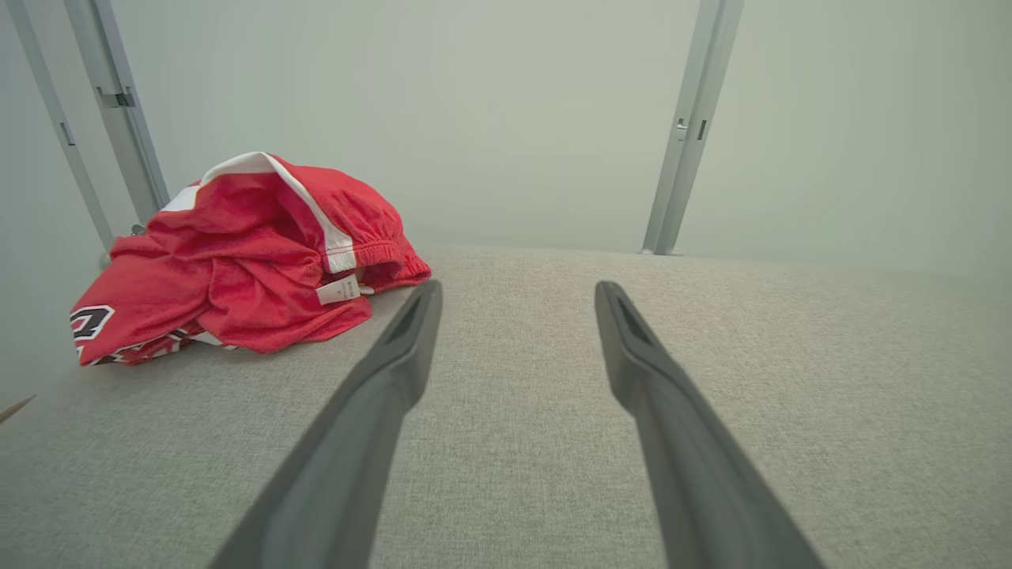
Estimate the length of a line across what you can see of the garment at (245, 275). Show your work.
Actual span ≈ 12.9 cm
Endpoints: (220, 164), (263, 352)
Span in the image = √((263 - 220)² + (352 - 164)²) = 193 px
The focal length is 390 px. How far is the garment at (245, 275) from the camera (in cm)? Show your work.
Depth = focal length × actual span / span in the image = 390 × 12.9 / 193 = 26.1 cm
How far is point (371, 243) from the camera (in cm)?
29.4
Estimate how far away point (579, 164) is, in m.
0.711
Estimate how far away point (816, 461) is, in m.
0.226
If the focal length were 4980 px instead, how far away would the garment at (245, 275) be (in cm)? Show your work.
Depth = focal length × actual span / span in the image = 4980 × 12.9 / 193 = 332.9 cm
